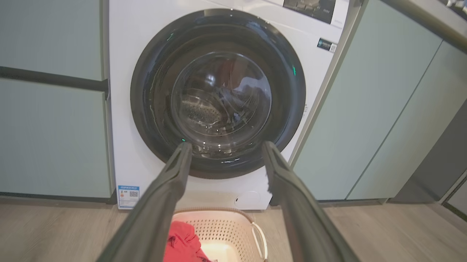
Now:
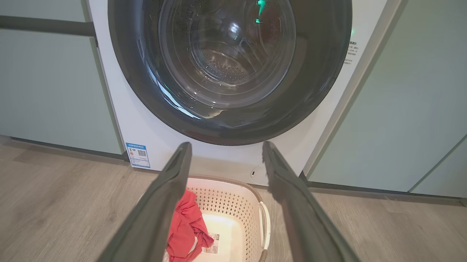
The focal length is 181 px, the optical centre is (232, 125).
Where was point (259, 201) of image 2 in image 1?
[250, 222]
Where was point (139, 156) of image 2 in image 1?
[129, 197]
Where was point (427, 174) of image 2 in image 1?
[355, 184]
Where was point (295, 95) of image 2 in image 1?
[272, 138]
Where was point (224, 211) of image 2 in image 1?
[218, 237]
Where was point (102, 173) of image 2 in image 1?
[84, 219]
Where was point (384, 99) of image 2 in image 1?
[324, 137]
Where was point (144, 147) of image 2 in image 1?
[137, 187]
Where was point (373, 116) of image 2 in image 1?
[318, 148]
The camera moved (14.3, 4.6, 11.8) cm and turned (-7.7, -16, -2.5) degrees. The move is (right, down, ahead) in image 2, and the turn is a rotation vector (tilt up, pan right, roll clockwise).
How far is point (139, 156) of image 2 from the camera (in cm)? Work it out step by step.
Match in image 1: (129, 197)
Lens distortion: small
Without the rotation = (129, 197) rotated by (7.7, 16, 2.5) degrees = (189, 161)
Disparity in x = 189 - 139 = 50 px
Pixels from centre = 189 - 232 = -43 px
Depth = (focal length · move right - pixels from centre · move ahead) / disparity = (181 · 14.3 - (-43) · 11.8) / 50 = (2588.3 - (-507.4)) / 50 = 3095.7 / 50 = 61.9 cm
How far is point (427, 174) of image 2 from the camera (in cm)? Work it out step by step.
Match in image 1: (355, 184)
Lens distortion: too large to triangulate
Estimated depth ≈ 60.2 cm
